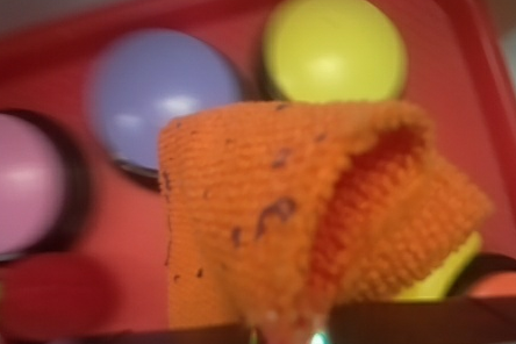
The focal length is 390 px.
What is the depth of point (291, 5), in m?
0.190
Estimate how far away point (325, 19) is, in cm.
19.0
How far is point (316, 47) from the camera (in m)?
0.190
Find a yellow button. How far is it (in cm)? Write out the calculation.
Pixel: (334, 44)
Edge pixels: (263, 44), (405, 44)
Apparent size = 405 - 263 = 142 px
Physical size ≈ 7.5 cm
Distance from the camera = focal length × physical size / apparent size = 390 × 7.5 / 142 = 20.6 cm
